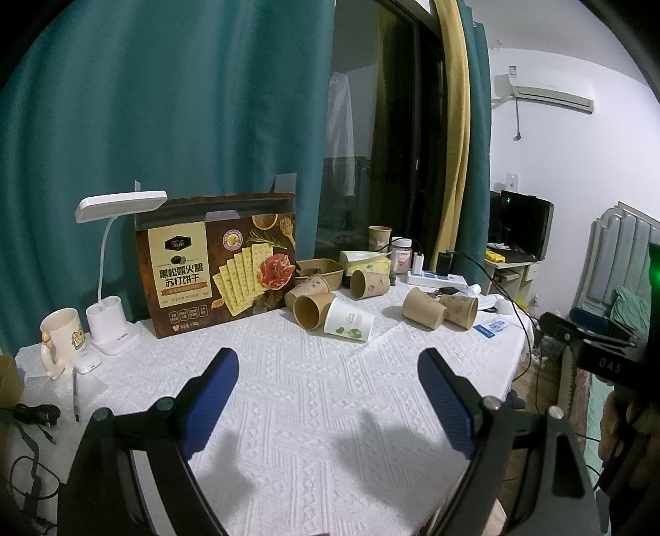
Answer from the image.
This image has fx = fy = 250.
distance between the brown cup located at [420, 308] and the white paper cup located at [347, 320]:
168 mm.
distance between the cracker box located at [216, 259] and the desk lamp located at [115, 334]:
267 mm.
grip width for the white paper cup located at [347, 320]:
83 mm.
